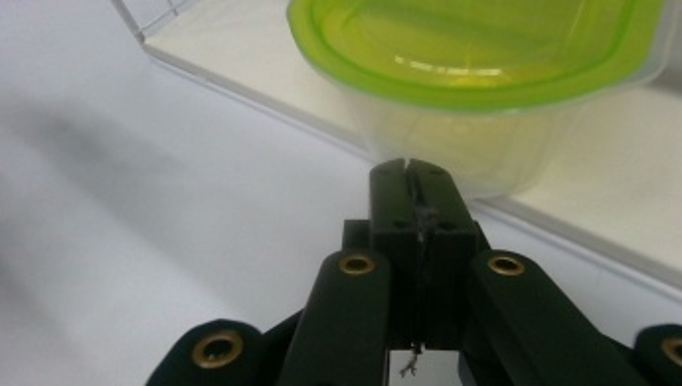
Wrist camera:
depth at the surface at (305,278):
16.5 cm
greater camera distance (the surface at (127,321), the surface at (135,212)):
the surface at (135,212)
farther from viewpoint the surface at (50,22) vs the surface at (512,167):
the surface at (50,22)
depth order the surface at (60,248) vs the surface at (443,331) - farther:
the surface at (60,248)
